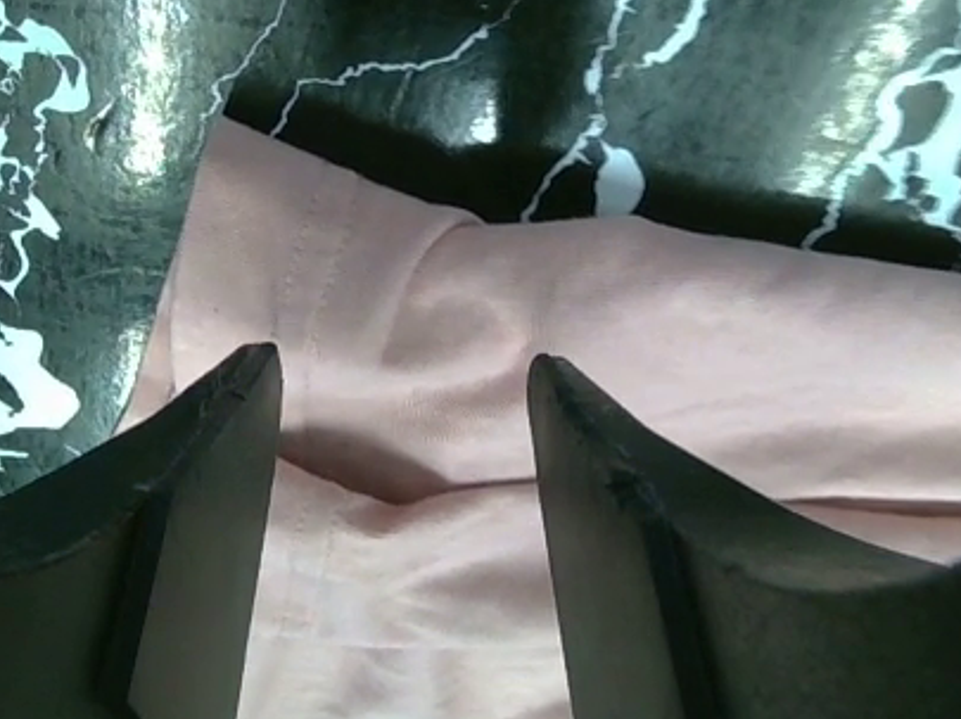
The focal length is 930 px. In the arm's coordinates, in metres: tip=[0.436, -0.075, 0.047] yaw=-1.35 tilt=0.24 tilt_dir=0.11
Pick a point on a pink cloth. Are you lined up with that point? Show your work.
Pink cloth: at (943, 414)
Where the gripper would land: (403, 309)
Error right in the image ≈ 0.106 m
Error up in the image ≈ -0.028 m
Image right, in the arm's axes = (cos(yaw), sin(yaw)) = (cos(-1.35), sin(-1.35)) = (0.219, -0.976)
Image up, in the arm's axes = (-sin(yaw), cos(yaw)) = (0.976, 0.219)
Move = error right × image right + error up × image up = 0.106 × (0.219, -0.976) + (-0.028) × (0.976, 0.219) = (-0.004, -0.110) m
Goal = tip + move = (0.436, -0.075) + (-0.004, -0.110) = (0.432, -0.185) m
Distance to move = √((-0.004)² + (-0.110)²) = 0.110 m
Lined up (within 0.02 m)? 0.110 ≥ 0.02, so no
